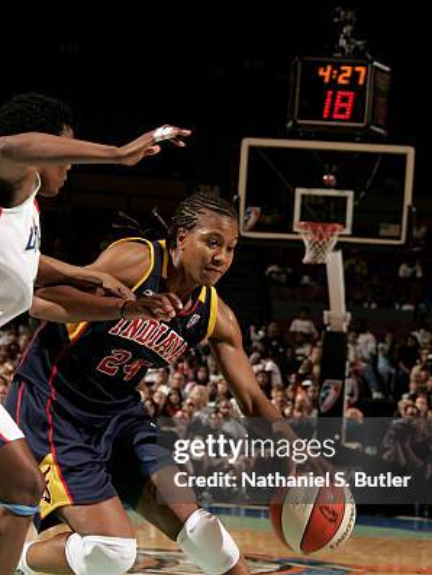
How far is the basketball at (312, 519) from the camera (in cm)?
510.5
